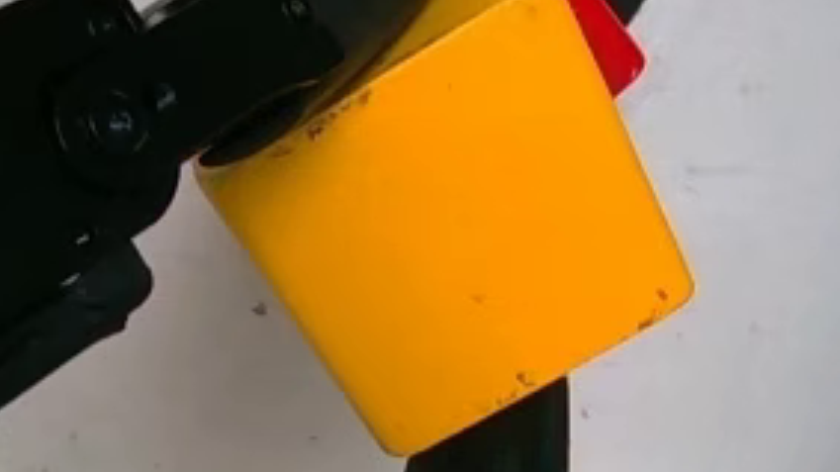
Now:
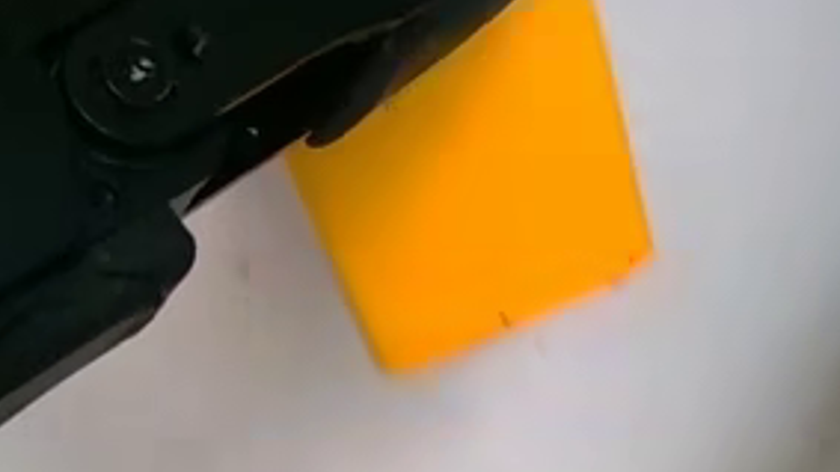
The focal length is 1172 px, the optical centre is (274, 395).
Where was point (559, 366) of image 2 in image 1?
[611, 449]
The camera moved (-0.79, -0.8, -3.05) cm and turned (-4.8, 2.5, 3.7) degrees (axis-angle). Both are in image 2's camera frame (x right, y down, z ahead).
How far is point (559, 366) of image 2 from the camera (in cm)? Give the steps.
In image 1: (611, 449)
Lens distortion: small
With the camera's turn undone = (611, 449) rotated by (4.8, -2.5, -3.7) degrees = (556, 331)
Disparity in y = 331 - 366 = -35 px
Pixels from centre = 331 - 395 = -64 px
Depth = (focal length * move down - pixels from centre * move ahead) / disparity = (1172 * (-0.8) - (-64) * (-3.05)) / (-35) = (-937.6 - 195.2) / (-35) = -1132.8 / (-35) = 32.4 cm
